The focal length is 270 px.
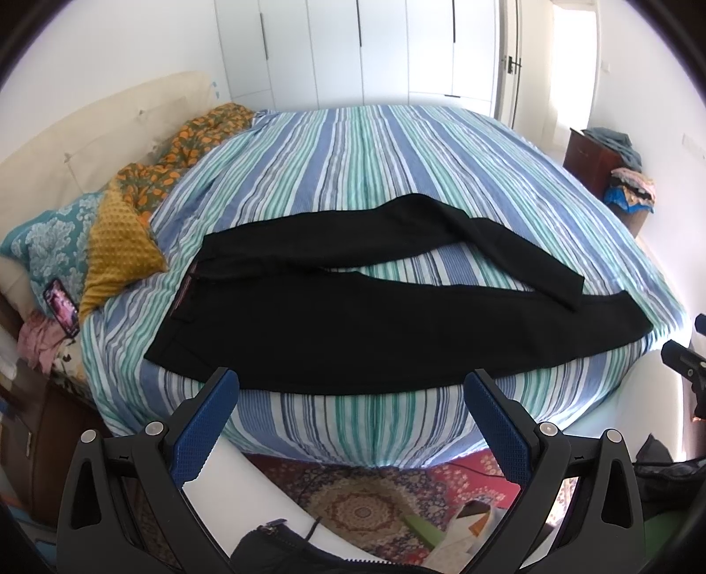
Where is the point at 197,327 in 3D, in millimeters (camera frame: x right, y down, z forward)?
(-254, 59, 398)

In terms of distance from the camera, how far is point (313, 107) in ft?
6.525

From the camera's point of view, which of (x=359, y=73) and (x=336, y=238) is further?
(x=359, y=73)

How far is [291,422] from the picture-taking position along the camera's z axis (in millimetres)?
324

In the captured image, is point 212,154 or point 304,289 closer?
point 304,289

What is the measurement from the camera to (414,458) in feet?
1.302

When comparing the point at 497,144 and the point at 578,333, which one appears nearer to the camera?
the point at 578,333

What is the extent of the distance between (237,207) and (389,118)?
3.222 feet

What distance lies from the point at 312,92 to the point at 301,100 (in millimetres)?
125

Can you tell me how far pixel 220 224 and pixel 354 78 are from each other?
2.024 m

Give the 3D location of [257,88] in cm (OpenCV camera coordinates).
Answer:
(-82.4, -179.3, 180.1)

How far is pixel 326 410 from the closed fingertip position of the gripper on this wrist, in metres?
0.220

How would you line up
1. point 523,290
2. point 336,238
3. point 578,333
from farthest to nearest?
point 336,238, point 523,290, point 578,333

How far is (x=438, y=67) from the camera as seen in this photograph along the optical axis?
163.1cm

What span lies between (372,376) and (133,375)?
15.96 inches

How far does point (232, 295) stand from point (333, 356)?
221 mm

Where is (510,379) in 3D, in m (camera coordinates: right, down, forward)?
(0.210, 0.116, 0.300)

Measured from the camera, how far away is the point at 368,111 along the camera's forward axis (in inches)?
52.16

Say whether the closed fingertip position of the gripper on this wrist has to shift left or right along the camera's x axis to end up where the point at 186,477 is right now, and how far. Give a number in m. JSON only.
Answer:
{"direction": "left", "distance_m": 0.052}

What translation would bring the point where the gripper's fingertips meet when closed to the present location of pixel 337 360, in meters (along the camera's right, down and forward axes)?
(-0.017, 0.056, 0.219)

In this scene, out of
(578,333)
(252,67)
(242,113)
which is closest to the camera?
(578,333)

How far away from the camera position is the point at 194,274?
1.612ft

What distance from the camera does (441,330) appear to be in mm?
372

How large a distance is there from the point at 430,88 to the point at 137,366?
2607mm

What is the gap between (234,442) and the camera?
393 mm

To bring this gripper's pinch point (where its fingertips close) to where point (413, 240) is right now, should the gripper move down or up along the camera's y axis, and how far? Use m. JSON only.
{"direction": "up", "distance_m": 0.135}

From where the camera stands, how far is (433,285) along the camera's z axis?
0.436 metres
